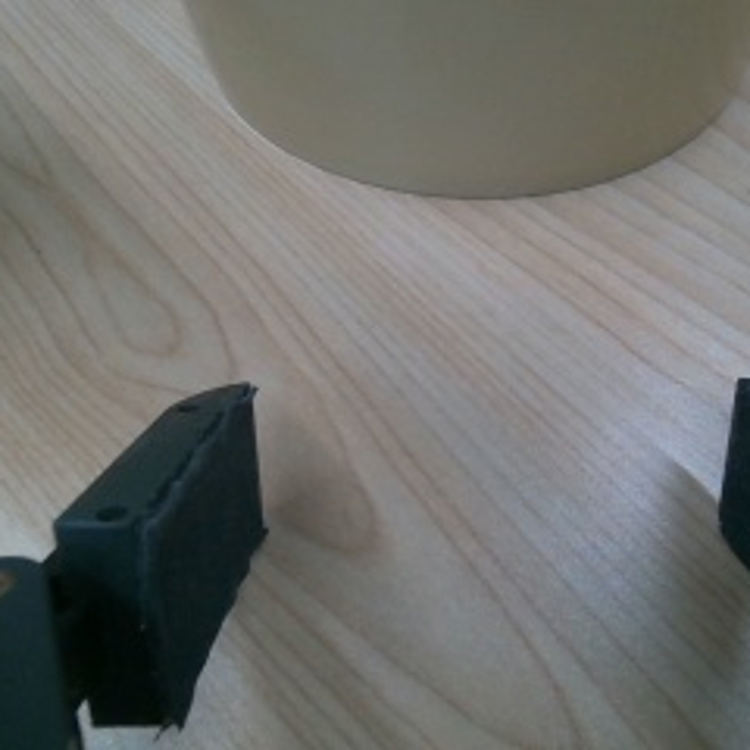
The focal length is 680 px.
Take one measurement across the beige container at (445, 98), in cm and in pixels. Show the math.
Physical size ≈ 10.5 cm
Edges: (229, 98), (726, 98)
Size in the image = 726 − 229 = 497 px
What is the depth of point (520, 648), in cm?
9.5
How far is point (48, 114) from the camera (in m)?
0.151
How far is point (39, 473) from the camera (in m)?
0.108
